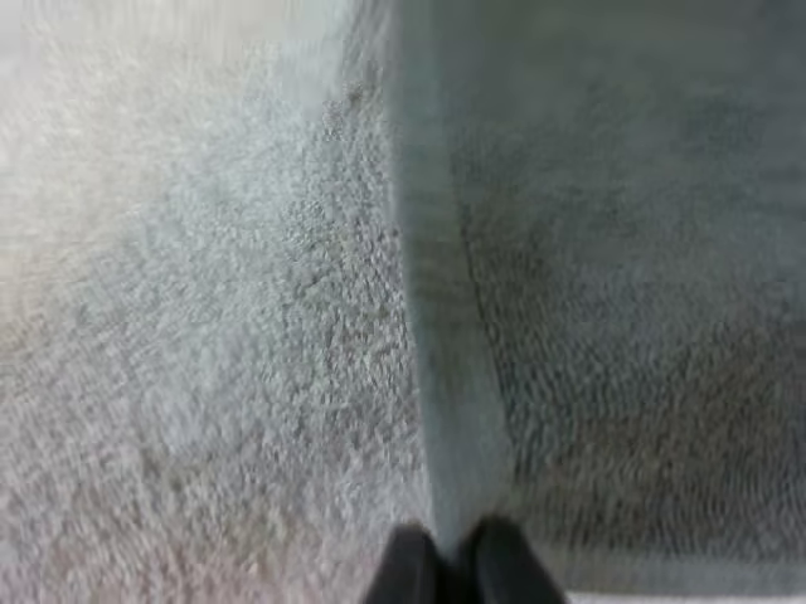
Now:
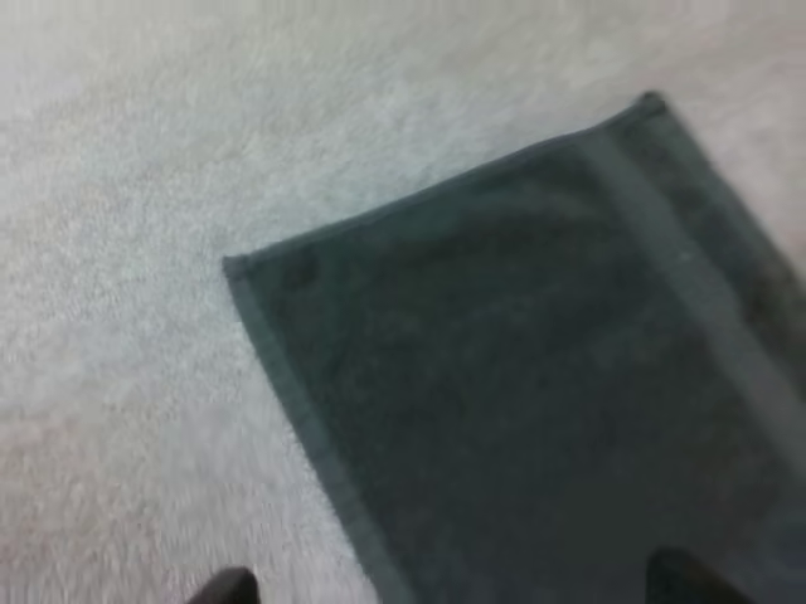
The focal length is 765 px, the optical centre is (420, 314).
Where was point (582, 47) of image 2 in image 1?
out of view
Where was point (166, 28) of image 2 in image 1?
out of view
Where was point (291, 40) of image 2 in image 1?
out of view
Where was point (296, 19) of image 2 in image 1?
out of view
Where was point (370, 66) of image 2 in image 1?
out of view
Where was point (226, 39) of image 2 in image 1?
out of view
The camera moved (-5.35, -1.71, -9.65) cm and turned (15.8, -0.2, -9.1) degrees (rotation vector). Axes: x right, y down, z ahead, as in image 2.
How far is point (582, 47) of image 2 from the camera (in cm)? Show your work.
Same point in image 1: out of view, so can't triangulate
Depth by eye ≈ 38.0 cm
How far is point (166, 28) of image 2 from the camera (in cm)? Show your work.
Same point in image 1: out of view, so can't triangulate
Depth by eye ≈ 33.9 cm
